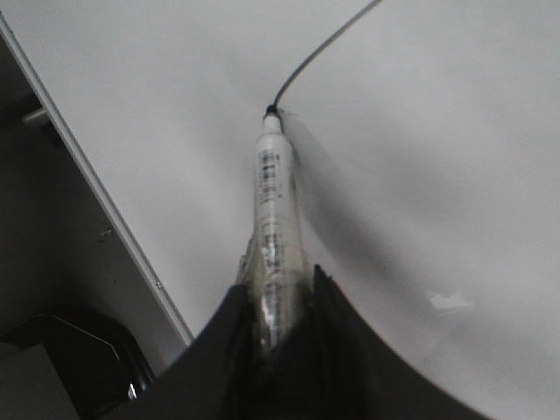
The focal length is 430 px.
Input: need distance point column 371, row 395 to point column 293, row 236
Answer in cm. A rough figure will do.
Output: roughly 7cm
Input: Estimate how far from the lens point column 500, row 164 is. Answer in cm. A rough figure will do.
Output: roughly 15cm
Input: Depth reading at point column 549, row 196? Answer in cm. A rough figure will do.
Output: roughly 14cm
Input: Depth to point column 421, row 73, please. Answer in cm. A rough figure will do.
Output: roughly 16cm
Input: Could you check which is nearer to the camera, the marker at pixel column 272, row 227 or point column 371, row 395?
Output: point column 371, row 395
Input: Any idea how far the marker at pixel column 272, row 227 is from point column 500, row 164? Answer in cm. A rough figure will do.
Output: roughly 8cm
